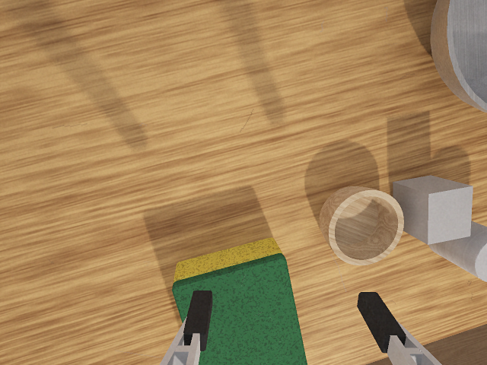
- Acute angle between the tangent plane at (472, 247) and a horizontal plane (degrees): 90
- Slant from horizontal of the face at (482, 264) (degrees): 0
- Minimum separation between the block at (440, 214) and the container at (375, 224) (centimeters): 0.7
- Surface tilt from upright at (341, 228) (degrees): 90
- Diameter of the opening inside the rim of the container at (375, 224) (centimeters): 4.1
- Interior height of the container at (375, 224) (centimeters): 1.8
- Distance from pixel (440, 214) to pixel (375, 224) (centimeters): 3.9
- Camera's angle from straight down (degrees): 15
